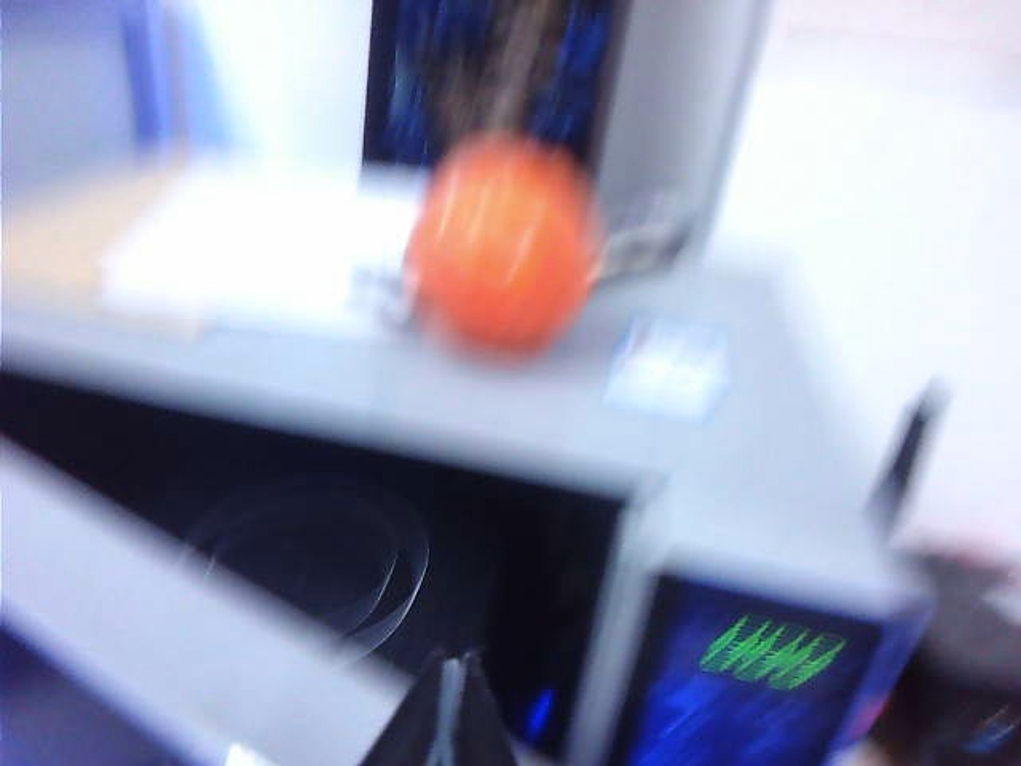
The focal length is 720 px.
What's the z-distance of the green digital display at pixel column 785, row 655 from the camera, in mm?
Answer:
225
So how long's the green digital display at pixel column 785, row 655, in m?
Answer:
0.034
